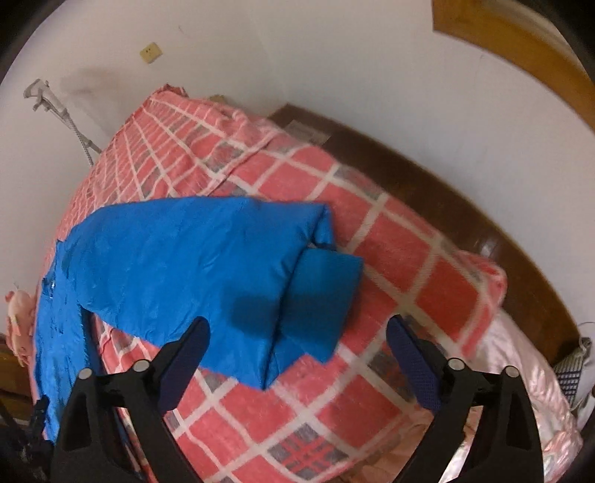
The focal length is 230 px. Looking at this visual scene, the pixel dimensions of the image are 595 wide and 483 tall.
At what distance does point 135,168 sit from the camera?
31.1 centimetres

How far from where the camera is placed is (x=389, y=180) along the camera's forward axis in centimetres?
103.9

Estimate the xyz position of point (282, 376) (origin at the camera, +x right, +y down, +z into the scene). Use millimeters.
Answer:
(-10, 79, 133)

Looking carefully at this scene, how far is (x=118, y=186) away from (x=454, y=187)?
4.042 ft

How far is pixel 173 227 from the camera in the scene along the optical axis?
199 millimetres

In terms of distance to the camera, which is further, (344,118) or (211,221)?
(344,118)

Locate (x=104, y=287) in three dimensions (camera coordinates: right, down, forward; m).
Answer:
(-0.242, 0.042, 0.208)

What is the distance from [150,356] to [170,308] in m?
0.057

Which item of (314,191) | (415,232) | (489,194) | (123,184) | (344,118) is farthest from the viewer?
(344,118)

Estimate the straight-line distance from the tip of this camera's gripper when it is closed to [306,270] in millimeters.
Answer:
27

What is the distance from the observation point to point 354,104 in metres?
0.921

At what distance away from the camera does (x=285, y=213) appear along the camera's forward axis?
0.512ft

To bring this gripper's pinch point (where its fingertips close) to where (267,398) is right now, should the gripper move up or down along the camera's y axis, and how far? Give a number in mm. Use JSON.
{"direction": "down", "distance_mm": 60}

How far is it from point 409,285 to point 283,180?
5.25 inches

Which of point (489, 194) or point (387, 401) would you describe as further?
point (489, 194)

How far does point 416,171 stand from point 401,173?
85mm

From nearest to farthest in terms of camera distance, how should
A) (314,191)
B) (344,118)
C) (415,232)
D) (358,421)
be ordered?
(358,421) → (415,232) → (314,191) → (344,118)

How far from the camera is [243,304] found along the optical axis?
13.5 cm

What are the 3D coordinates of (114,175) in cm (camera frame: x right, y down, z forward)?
(-38.8, -16.5, 34.9)

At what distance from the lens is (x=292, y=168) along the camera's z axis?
7.79 inches

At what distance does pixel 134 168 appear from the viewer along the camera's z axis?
12.37 inches

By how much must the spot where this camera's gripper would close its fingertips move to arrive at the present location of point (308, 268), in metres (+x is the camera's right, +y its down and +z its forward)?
(0.005, -0.028, 0.002)

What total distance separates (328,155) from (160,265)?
0.625 ft

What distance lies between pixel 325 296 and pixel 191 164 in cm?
23.2

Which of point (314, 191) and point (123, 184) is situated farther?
point (123, 184)

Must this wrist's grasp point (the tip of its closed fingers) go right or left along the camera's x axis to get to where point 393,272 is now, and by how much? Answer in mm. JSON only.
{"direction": "right", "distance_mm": 61}

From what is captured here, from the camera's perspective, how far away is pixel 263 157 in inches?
8.42
